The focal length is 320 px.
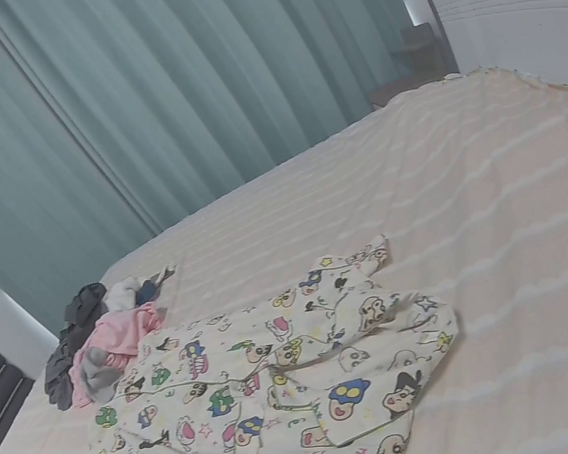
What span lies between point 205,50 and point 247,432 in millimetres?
1604

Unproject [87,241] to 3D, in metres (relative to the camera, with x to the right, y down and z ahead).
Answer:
(-1.297, 0.040, 1.907)

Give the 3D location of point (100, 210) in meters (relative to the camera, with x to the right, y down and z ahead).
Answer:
(-1.113, -0.147, 1.810)

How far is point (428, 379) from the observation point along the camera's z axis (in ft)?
0.931

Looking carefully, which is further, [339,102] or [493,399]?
[339,102]

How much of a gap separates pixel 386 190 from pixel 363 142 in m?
0.365

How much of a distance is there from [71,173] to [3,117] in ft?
1.865

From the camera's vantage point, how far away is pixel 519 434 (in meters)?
0.196

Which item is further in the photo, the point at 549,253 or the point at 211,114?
the point at 211,114

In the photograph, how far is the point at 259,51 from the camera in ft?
4.823

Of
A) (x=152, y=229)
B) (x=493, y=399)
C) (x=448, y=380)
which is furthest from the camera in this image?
(x=152, y=229)

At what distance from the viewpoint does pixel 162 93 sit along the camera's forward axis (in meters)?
1.540

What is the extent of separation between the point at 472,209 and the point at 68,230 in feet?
7.234

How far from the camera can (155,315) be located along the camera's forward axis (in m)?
0.751

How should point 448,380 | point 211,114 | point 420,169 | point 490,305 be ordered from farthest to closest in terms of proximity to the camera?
point 211,114
point 420,169
point 490,305
point 448,380

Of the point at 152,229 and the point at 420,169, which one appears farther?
the point at 152,229

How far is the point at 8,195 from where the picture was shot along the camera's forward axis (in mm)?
1714

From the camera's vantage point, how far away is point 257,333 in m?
0.496

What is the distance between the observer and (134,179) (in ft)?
5.701

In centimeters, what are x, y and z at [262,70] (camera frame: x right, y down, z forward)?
(-9.2, -75.1, 151.0)

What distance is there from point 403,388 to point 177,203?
173.0cm

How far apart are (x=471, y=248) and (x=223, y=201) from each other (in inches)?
44.91

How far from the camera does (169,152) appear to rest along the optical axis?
168.0 centimetres
